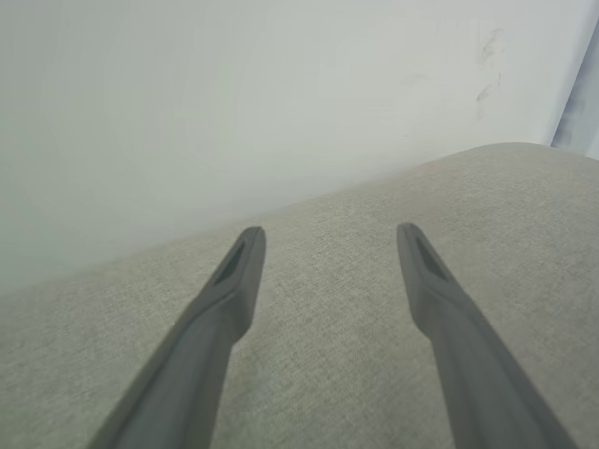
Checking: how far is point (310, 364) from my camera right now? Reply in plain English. Point (310, 364) sits about 5.9 in away.
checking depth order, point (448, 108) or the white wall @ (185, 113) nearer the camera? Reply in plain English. The white wall @ (185, 113), by the look of it.
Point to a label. This photo doesn't show any label.
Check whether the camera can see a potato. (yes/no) no
